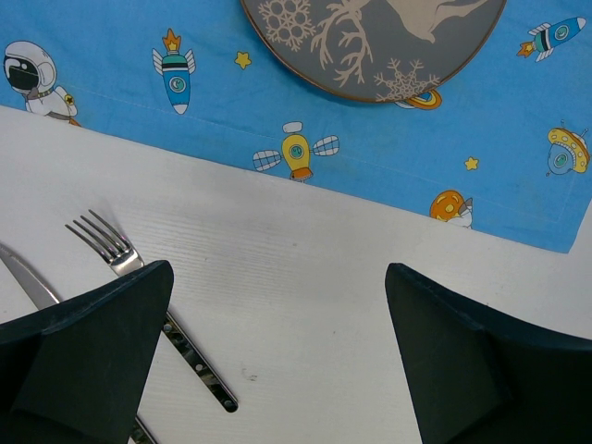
Do your fingertips sit left of the fork located at (116, 249)? Answer yes or no.
no
Should the gripper move to the right or to the left in order to line up with the grey snowflake plate located at (364, 50)?
right
Hey, if someone wanted to slide the knife located at (30, 279) so it lines up with the gripper, would they push it right or left in the photo?
right
